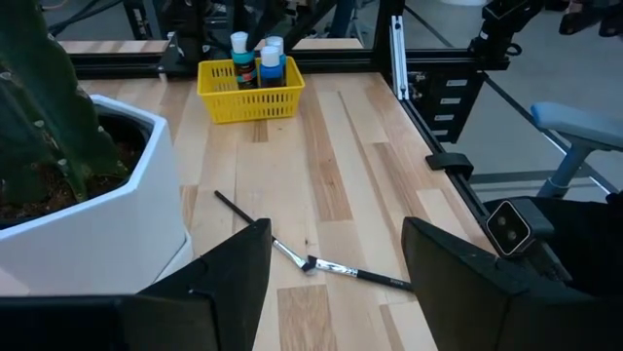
Input: Tell me the distance from the camera to the point at (195, 106). (Unit: centimetres) Tell me briefly.
Output: I'd say 52 cm.
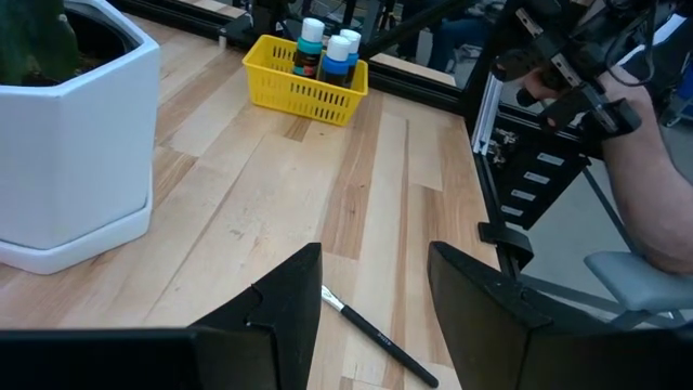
Input: Tell me the distance from the camera to the point at (52, 234). (Unit: centimetres) Tell me briefly.
Output: I'd say 21 cm.
